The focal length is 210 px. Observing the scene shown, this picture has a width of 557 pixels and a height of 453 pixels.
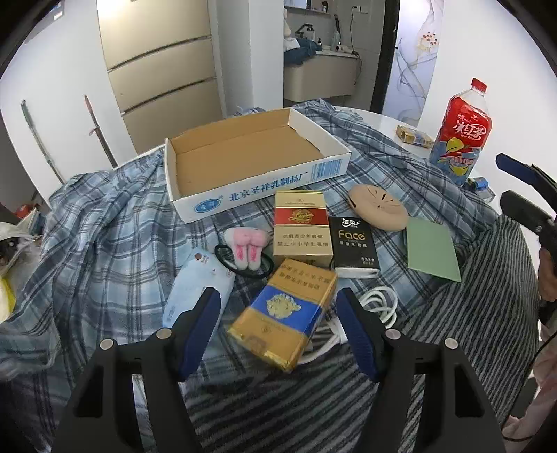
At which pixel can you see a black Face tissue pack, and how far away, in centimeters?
(353, 245), 20.0 centimeters

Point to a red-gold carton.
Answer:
(301, 226)

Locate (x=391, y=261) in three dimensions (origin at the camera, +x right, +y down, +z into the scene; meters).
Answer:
(0.125, 0.030, 0.213)

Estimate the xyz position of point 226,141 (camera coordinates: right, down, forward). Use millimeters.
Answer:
(-95, -170, 357)

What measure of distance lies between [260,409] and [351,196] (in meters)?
0.223

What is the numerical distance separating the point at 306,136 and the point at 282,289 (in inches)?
11.60

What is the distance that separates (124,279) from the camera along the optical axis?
19.4cm

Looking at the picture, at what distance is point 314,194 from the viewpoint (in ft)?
0.793

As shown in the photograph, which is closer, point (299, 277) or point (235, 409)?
point (235, 409)

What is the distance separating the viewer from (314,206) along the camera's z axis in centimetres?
23.0

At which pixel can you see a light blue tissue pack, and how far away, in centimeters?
[195, 285], 16.4 centimeters

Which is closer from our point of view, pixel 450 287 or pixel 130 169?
pixel 450 287

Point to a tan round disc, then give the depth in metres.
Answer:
(377, 207), 0.223 metres

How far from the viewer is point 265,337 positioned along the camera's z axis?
139 millimetres

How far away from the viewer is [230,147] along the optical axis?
0.344 m

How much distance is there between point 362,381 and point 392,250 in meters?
0.151

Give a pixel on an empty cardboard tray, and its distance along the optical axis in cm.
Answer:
(334, 167), 27.8 cm

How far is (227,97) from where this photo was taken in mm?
1408

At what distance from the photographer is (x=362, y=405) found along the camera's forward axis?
109mm

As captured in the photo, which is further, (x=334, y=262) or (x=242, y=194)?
(x=242, y=194)

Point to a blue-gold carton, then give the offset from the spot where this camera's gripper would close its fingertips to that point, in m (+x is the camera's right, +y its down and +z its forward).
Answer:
(289,313), offset (0.008, 0.023, 0.020)

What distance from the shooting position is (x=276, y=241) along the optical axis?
0.202 metres

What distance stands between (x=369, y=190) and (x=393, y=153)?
0.116 m
